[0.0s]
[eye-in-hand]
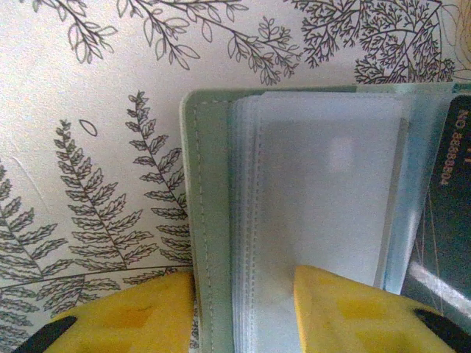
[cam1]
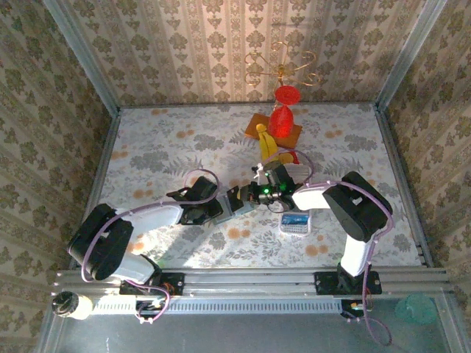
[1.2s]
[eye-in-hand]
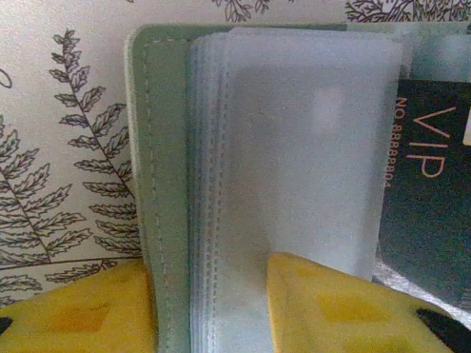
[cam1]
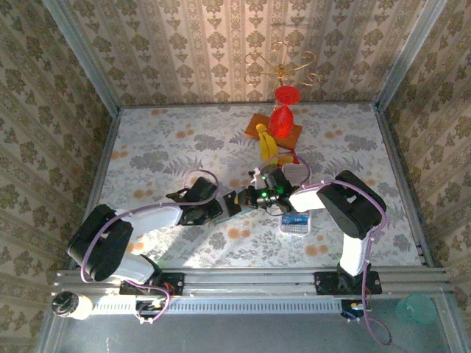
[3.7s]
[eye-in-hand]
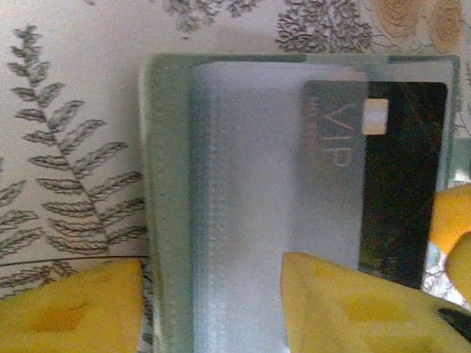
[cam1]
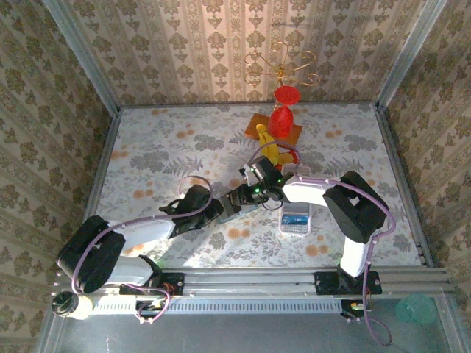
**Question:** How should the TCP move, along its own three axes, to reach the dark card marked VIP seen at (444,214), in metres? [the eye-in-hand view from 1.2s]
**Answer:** right 0.062; up 0.010; forward 0.010

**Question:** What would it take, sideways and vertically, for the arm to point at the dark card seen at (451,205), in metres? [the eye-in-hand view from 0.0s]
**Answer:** right 0.064; up 0.026

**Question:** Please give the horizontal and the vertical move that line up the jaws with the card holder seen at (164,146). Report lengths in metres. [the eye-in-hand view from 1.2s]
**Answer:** left 0.010; up 0.036

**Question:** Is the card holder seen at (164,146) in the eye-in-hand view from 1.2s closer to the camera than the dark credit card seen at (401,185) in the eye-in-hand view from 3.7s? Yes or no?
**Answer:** Yes.

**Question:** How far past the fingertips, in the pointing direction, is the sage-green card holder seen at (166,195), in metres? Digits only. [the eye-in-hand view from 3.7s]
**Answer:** 0.006

